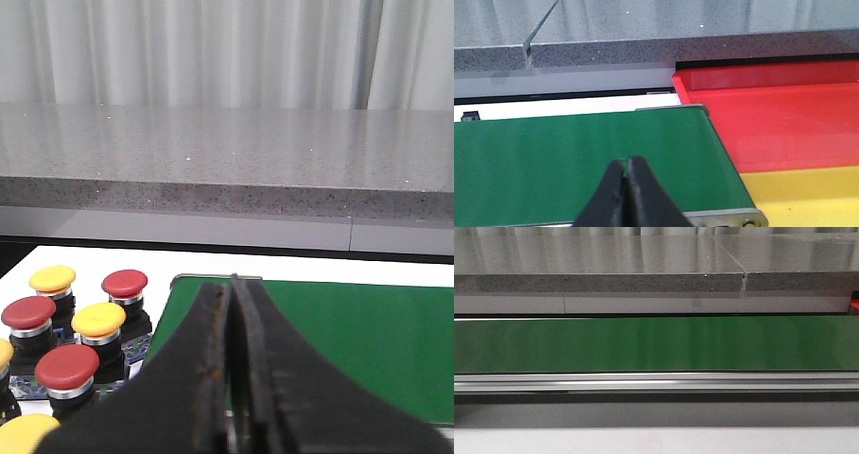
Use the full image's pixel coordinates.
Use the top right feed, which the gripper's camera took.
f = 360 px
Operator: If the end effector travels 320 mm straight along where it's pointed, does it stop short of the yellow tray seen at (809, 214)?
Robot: No
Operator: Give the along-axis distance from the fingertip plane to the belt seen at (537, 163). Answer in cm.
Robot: Around 16.3 cm to go.
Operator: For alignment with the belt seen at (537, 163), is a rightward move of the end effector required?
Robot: No
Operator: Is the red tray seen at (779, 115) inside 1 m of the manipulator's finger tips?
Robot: Yes
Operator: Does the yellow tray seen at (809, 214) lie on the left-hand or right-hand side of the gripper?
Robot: Right for the yellow tray seen at (809, 214).
